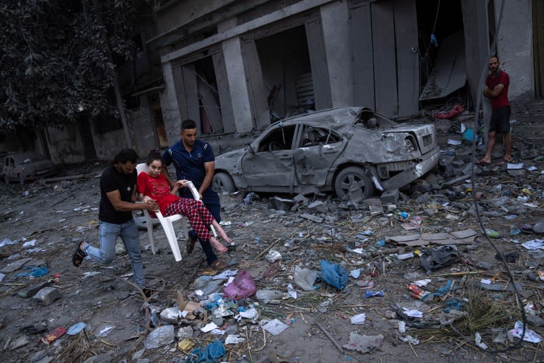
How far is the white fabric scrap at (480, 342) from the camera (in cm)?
254.9
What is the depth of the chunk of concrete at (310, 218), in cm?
558.2
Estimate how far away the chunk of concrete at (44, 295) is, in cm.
416.0
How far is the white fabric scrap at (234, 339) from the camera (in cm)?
298.4
